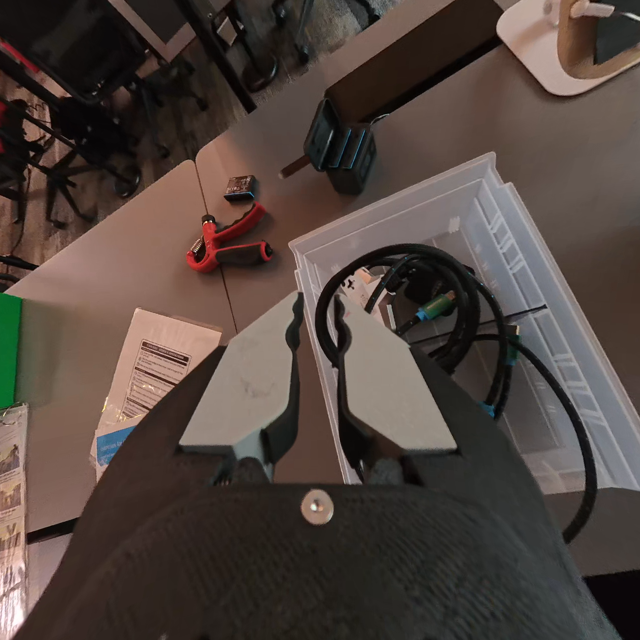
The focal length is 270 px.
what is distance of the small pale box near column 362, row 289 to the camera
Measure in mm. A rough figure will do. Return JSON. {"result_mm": 314}
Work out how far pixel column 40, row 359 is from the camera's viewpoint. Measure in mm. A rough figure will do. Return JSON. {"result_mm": 602}
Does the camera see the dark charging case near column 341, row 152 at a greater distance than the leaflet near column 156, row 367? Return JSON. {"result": false}
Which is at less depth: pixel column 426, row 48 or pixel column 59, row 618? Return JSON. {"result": "pixel column 59, row 618"}
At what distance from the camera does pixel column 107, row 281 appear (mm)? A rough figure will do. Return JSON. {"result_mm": 565}
